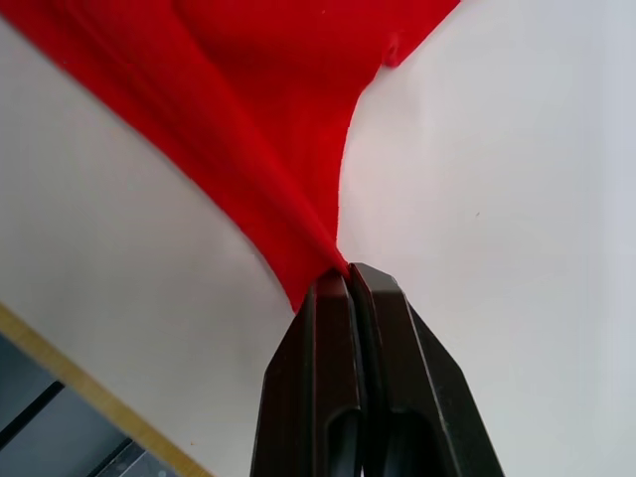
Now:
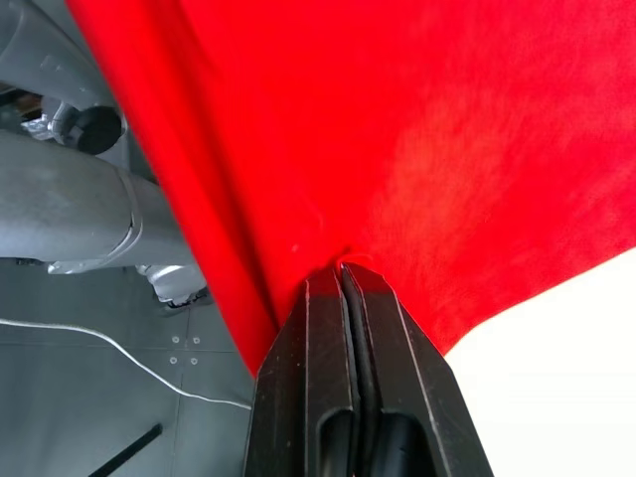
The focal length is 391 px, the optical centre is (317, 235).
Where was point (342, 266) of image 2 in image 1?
on the gripper
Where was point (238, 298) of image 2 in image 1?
moved
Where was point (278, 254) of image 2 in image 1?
moved
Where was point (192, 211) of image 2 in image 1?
moved
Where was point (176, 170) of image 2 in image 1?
moved
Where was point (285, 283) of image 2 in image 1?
moved
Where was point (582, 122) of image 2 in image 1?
out of view
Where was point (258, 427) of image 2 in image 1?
on the gripper
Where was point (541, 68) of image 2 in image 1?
out of view
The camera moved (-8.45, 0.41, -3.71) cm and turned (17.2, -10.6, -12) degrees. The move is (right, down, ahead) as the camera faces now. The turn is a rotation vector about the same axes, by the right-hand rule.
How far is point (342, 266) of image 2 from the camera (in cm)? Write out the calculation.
In image 1: it moves with the camera, so can't triangulate
Depth ≈ 8.4 cm
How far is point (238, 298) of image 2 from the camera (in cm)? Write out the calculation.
In image 1: it moved, so can't triangulate
Depth ≈ 8.9 cm
